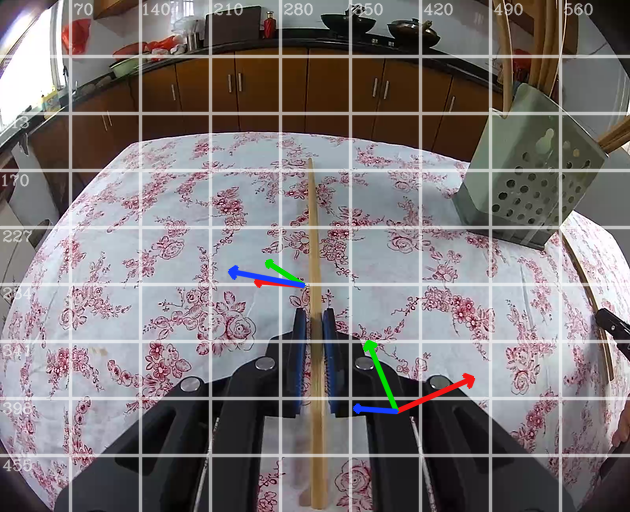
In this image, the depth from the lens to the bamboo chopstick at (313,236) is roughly 164 mm.
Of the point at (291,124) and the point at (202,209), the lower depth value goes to the point at (202,209).
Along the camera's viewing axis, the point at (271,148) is 242 mm out.
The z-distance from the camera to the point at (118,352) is 101 mm.
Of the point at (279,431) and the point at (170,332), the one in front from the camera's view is the point at (279,431).
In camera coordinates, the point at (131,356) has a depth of 101 mm.
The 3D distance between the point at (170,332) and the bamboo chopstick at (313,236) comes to 110 mm.
